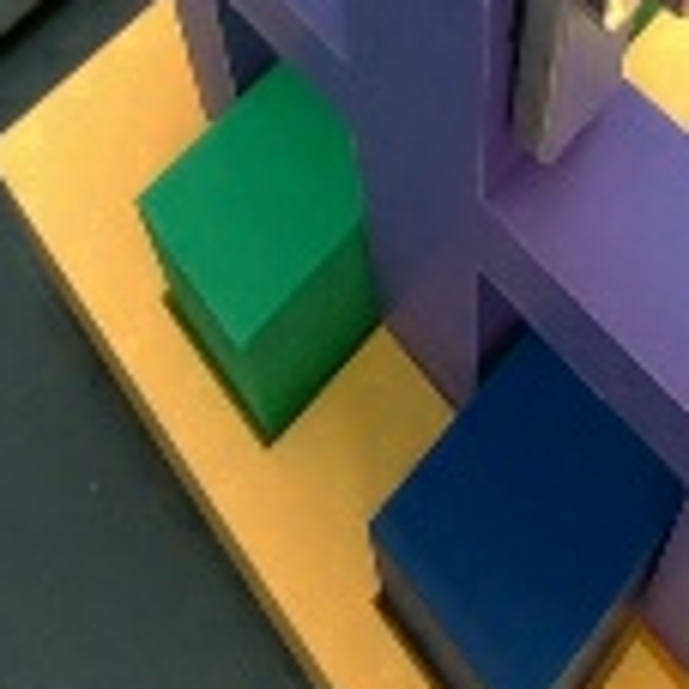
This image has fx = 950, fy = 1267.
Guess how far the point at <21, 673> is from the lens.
About 25.1 cm.
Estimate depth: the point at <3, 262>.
About 29.6 cm.
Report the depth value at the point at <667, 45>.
About 23.2 cm.
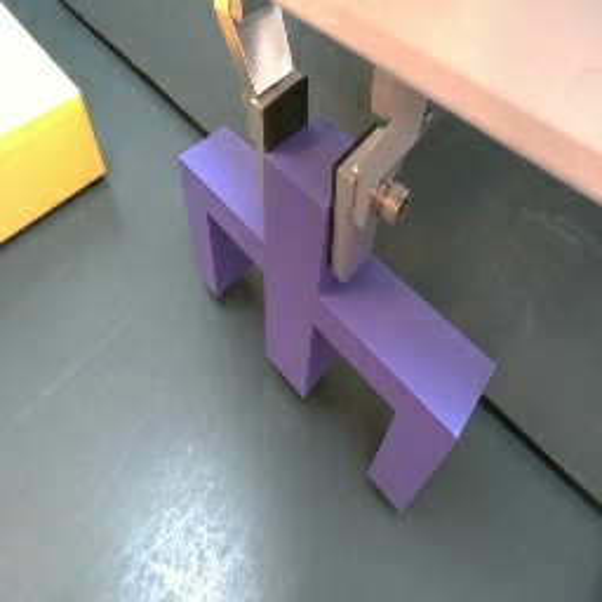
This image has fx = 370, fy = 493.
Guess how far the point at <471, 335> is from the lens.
About 21.2 cm.
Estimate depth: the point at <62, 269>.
About 24.2 cm.
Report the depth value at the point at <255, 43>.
About 12.2 cm.
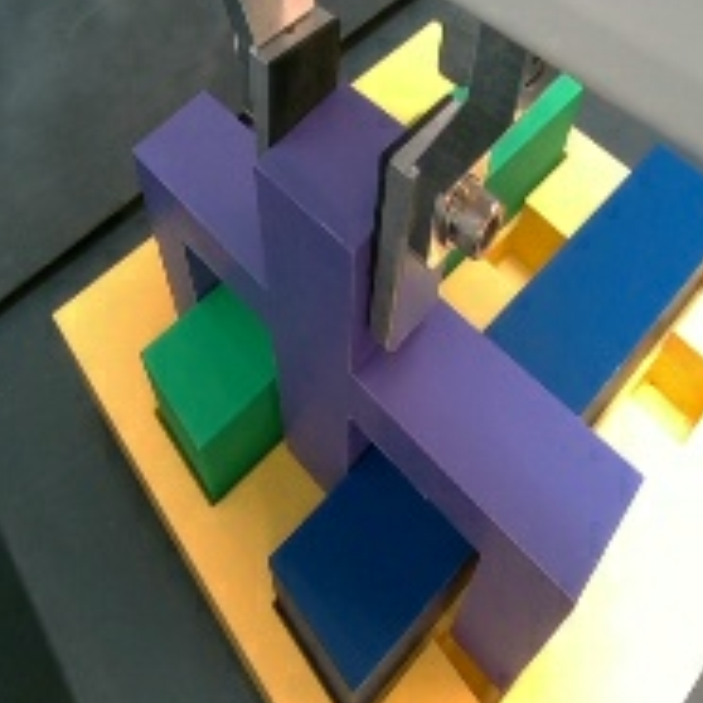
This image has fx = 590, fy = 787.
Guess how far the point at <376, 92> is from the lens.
About 30.2 cm.
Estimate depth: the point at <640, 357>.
About 22.3 cm.
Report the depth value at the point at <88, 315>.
About 23.9 cm.
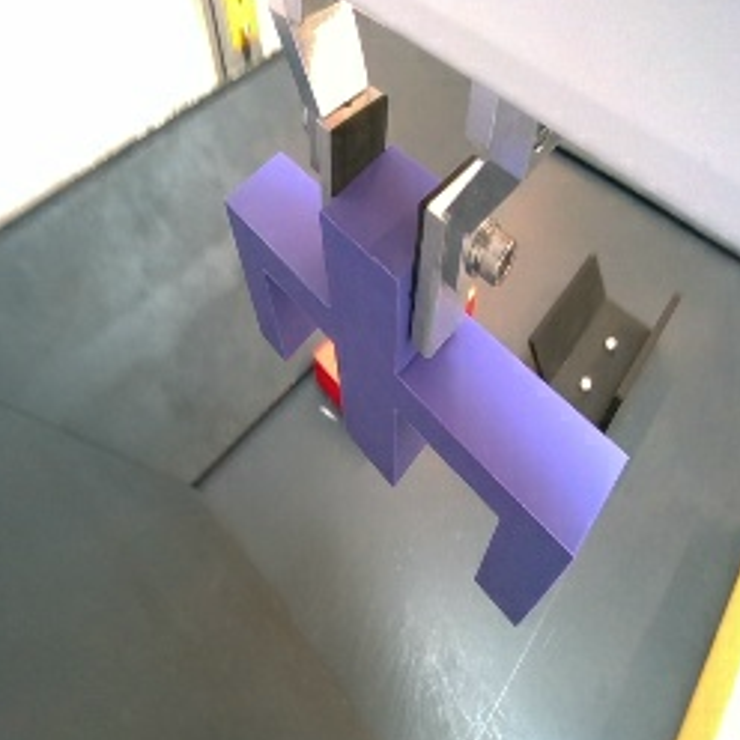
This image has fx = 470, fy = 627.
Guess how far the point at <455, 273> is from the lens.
About 12.5 cm.
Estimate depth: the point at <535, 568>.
About 16.0 cm.
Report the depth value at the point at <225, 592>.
About 32.7 cm.
